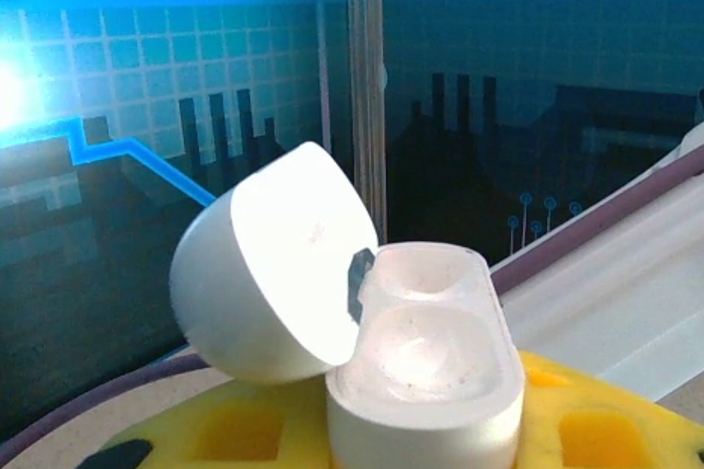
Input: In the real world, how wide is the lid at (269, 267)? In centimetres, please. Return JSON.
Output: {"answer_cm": 2.1}
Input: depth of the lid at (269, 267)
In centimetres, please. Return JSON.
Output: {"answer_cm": 5.9}
